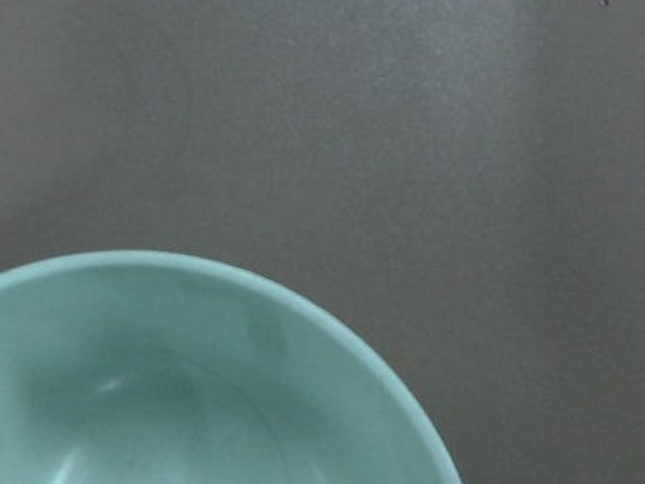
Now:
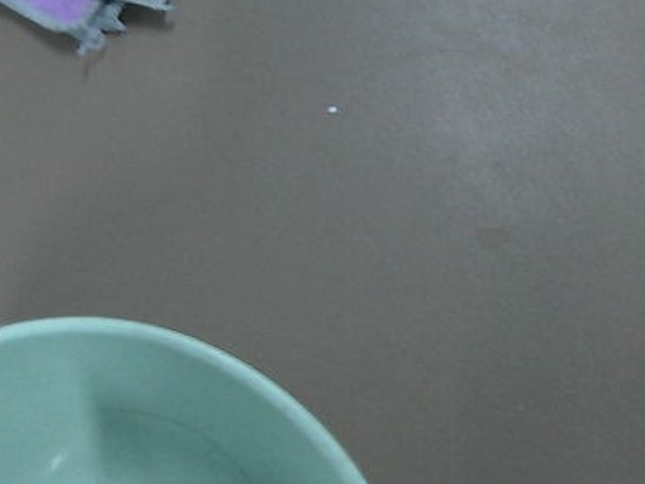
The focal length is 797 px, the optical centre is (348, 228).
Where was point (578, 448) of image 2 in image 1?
[357, 91]
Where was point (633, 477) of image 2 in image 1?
[423, 129]
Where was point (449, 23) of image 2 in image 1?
out of view
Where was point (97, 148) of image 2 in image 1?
out of view
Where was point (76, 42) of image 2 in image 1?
out of view
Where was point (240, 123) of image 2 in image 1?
out of view
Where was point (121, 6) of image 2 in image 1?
out of view
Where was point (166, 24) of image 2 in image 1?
out of view
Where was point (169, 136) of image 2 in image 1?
out of view
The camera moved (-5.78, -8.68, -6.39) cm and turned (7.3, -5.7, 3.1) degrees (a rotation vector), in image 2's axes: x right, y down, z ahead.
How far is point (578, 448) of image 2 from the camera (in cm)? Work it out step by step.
Match in image 1: (357, 91)
Lens distortion: small
Without the rotation = (357, 91) rotated by (-7.3, 5.7, -3.1) degrees = (431, 191)
Parallax in y = 191 − 448 = -257 px
Pixels from centre = 191 − 228 = -37 px
Depth = (focal length × move down − pixels from centre × move ahead) / parallax = (797 × (-8.68) − (-37) × (-6.39)) / (-257) = (-6917.96 − 236.43) / (-257) = -7154.39 / (-257) = 27.8 cm
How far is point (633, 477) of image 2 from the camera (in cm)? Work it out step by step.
Match in image 1: (423, 129)
Lens distortion: small
Without the rotation = (423, 129) rotated by (-7.3, 5.7, -3.1) degrees = (500, 224)
Parallax in y = 224 − 477 = -253 px
Pixels from centre = 224 − 228 = -4 px
Depth = (focal length × move down − pixels from centre × move ahead) / parallax = (797 × (-8.68) − (-4) × (-6.39)) / (-253) = (-6917.96 − 25.56) / (-253) = -6943.52 / (-253) = 27.4 cm
